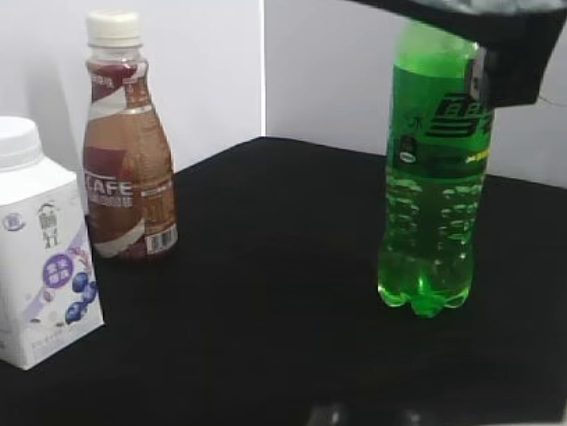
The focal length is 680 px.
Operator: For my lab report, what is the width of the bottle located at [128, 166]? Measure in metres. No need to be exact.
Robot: 0.05m
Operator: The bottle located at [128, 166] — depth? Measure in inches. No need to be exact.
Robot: 18in
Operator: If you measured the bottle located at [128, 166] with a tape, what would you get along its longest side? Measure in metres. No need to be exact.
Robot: 0.16m
